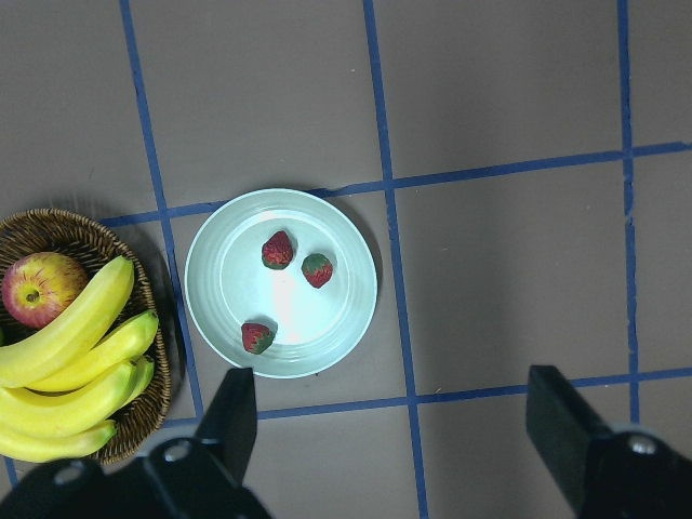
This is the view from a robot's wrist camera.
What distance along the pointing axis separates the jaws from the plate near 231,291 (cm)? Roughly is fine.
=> 37
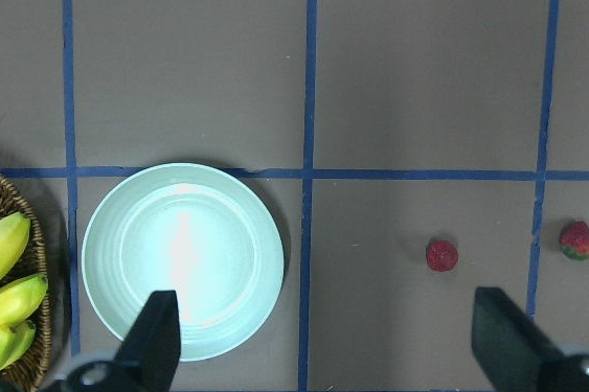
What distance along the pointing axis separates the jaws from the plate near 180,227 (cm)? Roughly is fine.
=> 33
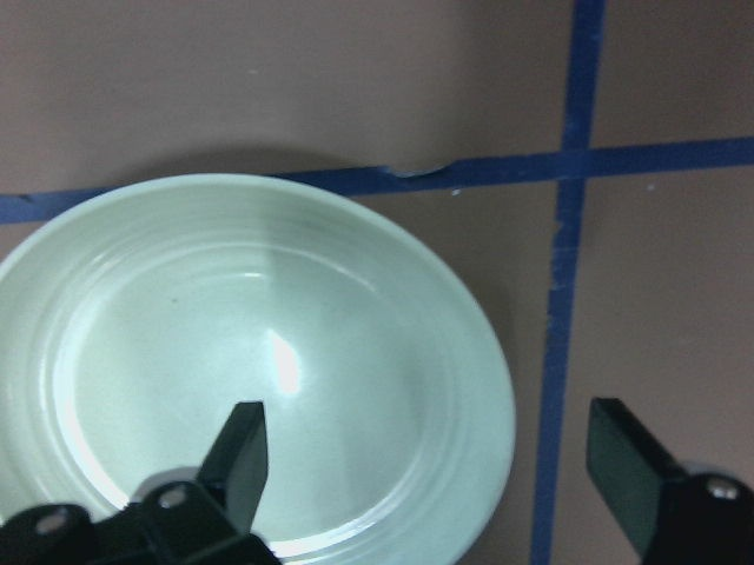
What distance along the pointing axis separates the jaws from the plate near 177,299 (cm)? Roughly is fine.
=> 4
